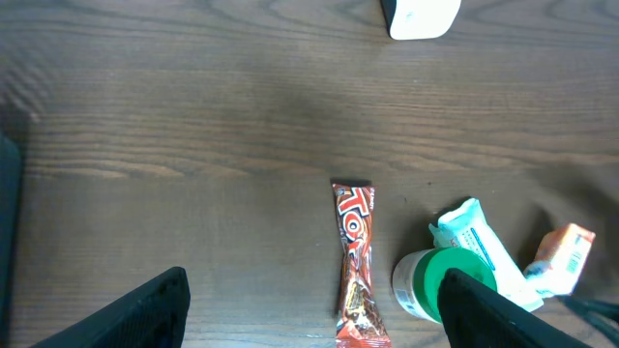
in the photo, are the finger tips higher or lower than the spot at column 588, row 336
The finger tips are higher in the photo.
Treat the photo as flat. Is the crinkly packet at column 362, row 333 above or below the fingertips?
In the photo, the crinkly packet at column 362, row 333 is below the fingertips.
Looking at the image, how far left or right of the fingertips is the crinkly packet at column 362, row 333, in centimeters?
Roughly 4.7 cm to the right for the crinkly packet at column 362, row 333.
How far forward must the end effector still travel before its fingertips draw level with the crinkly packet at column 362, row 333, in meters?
The crinkly packet at column 362, row 333 is 0.126 m ahead.
